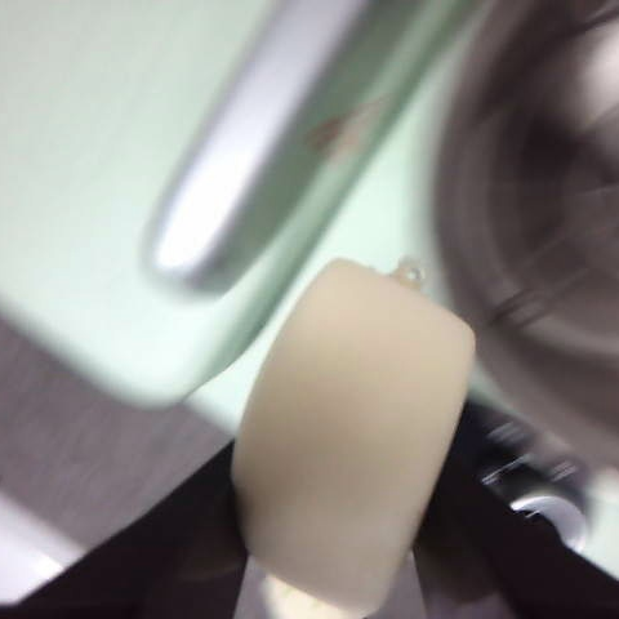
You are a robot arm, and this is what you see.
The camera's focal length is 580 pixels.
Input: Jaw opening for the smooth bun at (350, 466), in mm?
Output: ~31 mm
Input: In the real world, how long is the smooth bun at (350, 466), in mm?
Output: ~51 mm
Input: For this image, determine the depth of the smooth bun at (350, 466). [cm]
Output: ~8.4 cm
